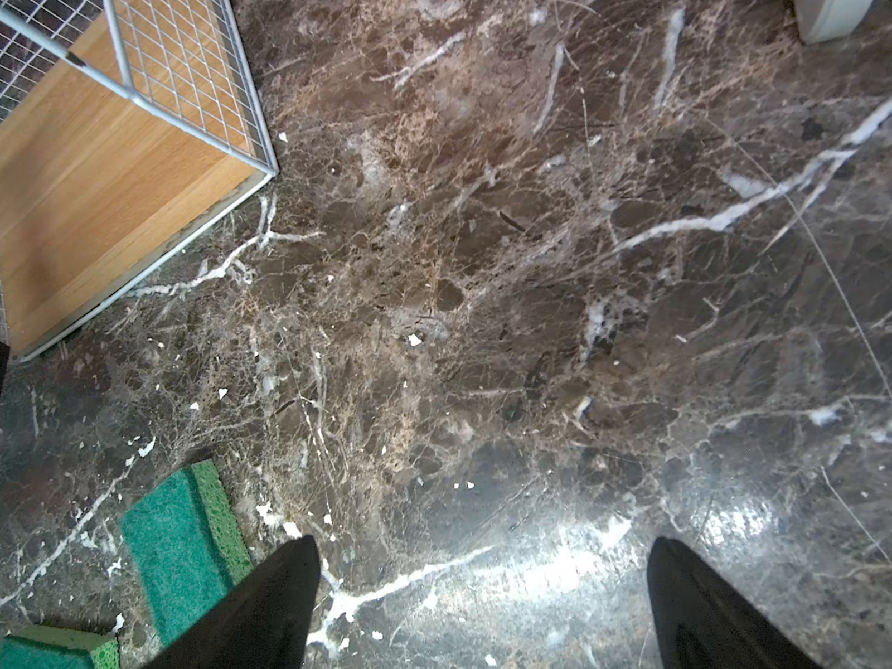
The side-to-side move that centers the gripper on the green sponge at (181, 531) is 19.2 centimeters to the left.
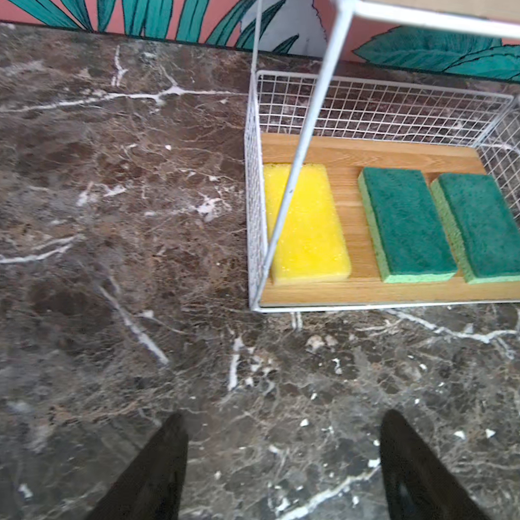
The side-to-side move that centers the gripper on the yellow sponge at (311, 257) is 2.6 centimeters to the right.
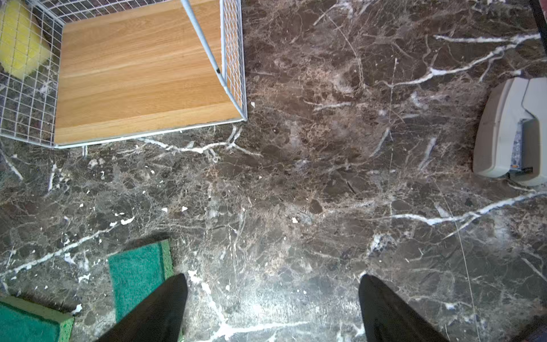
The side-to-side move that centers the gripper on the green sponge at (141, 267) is 16.3 centimeters to the left.
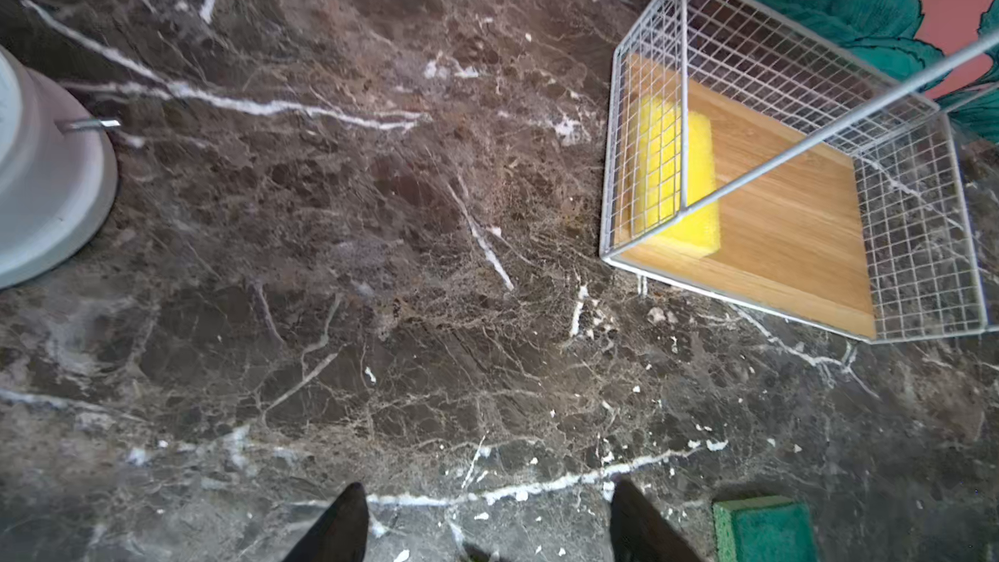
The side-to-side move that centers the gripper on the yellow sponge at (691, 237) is 15.7 centimeters to the right.
